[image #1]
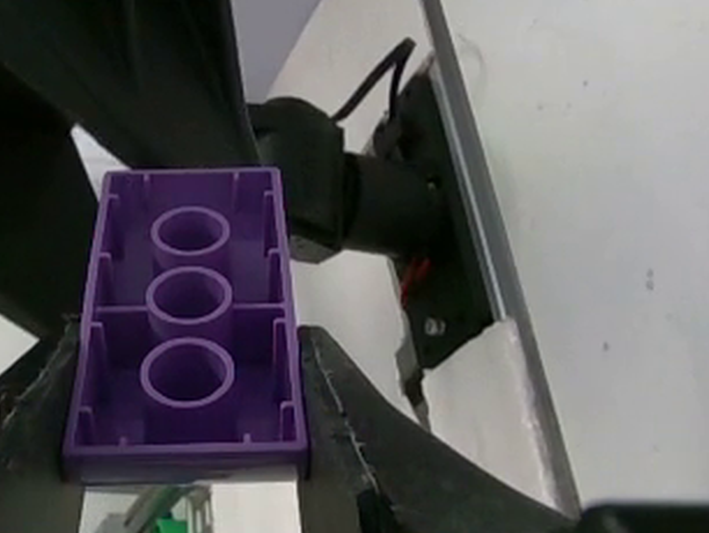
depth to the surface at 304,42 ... 848 mm
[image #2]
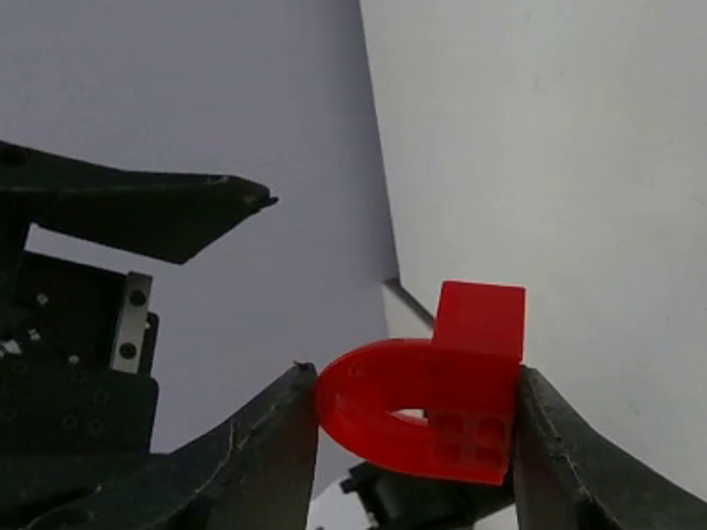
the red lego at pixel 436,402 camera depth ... 147 mm
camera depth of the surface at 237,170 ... 751 mm
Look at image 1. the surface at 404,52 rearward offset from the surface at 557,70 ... 122 mm
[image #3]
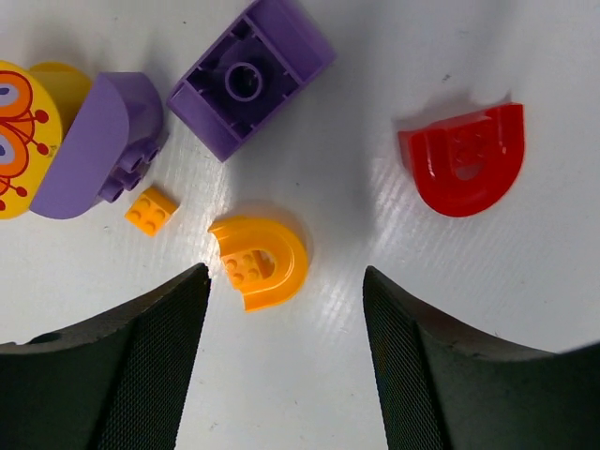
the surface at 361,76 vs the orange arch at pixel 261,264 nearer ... the surface at 361,76
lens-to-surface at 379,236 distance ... 175 mm
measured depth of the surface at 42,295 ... 197 mm
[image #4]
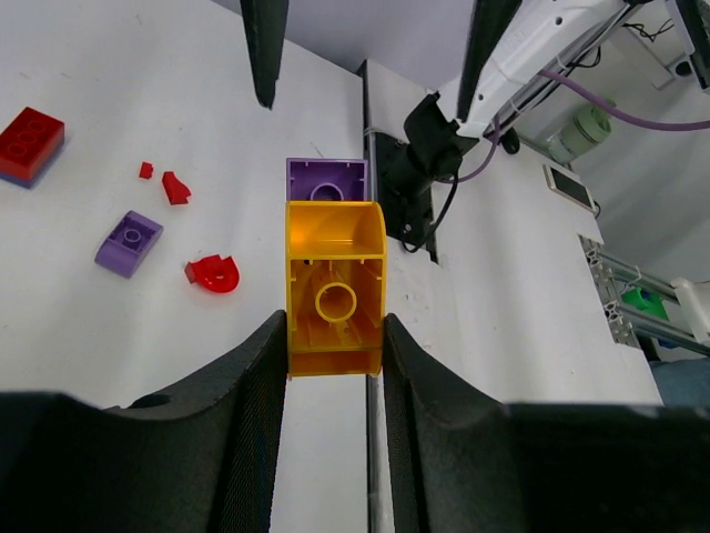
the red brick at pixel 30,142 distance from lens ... 372 mm
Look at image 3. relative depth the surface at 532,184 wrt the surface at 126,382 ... 82 mm
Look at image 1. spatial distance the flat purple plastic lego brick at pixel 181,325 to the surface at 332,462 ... 42 mm
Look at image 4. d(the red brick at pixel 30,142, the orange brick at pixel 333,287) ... 377 mm
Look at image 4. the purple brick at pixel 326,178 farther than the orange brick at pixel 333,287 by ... 28 mm
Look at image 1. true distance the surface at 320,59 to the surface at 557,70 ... 329 mm
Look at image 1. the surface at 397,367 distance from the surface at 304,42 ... 357 mm
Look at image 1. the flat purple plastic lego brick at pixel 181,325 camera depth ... 125 mm
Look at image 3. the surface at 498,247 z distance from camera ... 175 mm
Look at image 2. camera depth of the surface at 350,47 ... 742 mm
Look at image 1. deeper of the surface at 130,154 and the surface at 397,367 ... the surface at 397,367
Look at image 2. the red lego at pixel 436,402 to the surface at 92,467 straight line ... 94 mm
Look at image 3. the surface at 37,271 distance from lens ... 191 mm
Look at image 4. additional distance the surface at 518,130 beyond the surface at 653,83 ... 250 mm
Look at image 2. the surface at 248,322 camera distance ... 817 mm
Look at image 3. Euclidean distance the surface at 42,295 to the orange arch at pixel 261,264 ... 124 mm
